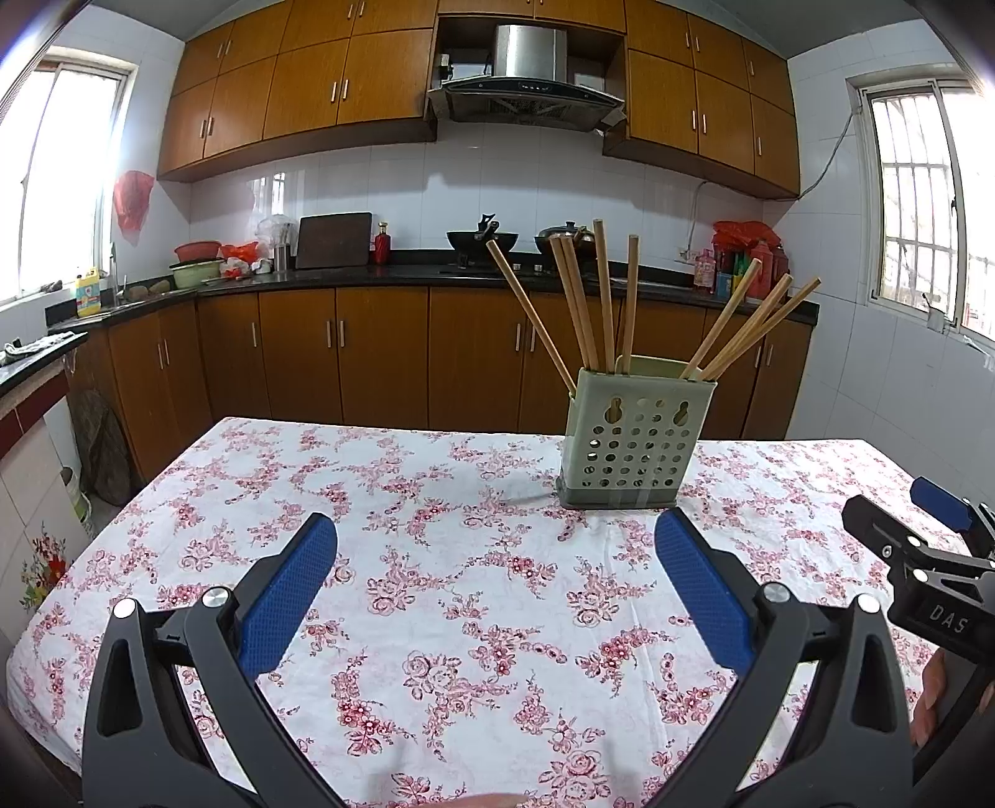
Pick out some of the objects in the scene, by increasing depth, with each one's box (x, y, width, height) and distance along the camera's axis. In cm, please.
- wooden cabinet: [197, 293, 73, 127]; 142.2 cm
- wooden cabinet: [259, 289, 82, 135]; 143.0 cm
- wooden cabinet: [336, 288, 93, 141]; 144.4 cm
- wooden cabinet: [428, 288, 99, 145]; 147.2 cm
- wooden cabinet: [743, 321, 69, 119]; 154.5 cm

